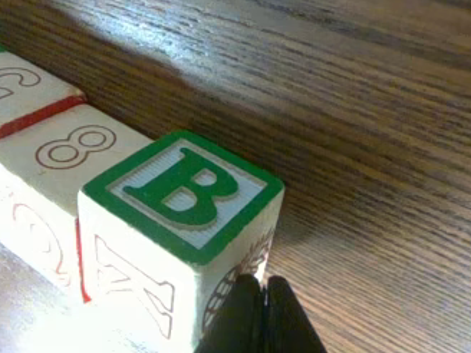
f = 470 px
The picture block at <178, 210> is roughly 32 mm across.
